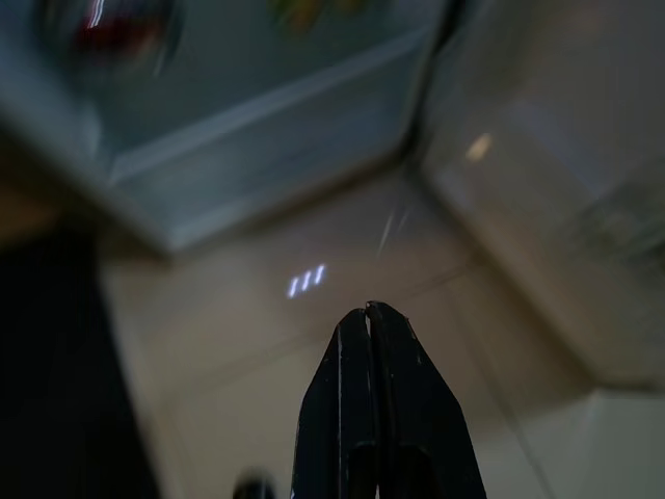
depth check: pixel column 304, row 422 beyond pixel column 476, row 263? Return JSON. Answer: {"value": false}
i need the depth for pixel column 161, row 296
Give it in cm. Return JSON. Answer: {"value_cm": 85.6}
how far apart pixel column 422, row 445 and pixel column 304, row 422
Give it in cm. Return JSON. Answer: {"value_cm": 2.0}
